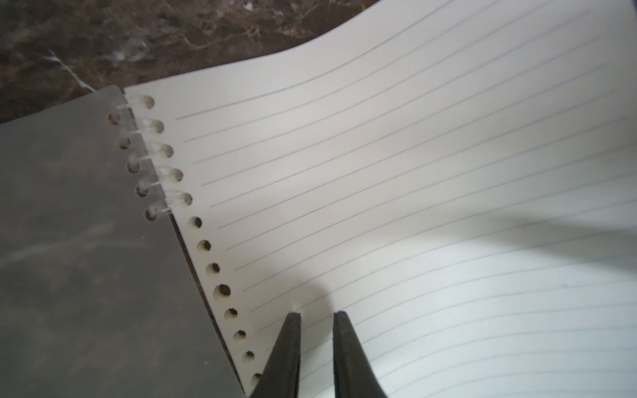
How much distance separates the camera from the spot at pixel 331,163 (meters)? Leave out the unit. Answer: 0.100
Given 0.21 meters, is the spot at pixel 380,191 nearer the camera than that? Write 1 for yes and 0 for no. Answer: 1
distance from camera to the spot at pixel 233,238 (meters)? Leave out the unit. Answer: 0.098
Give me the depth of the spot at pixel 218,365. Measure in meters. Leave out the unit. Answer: 0.096
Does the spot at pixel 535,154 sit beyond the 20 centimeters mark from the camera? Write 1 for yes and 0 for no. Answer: 0
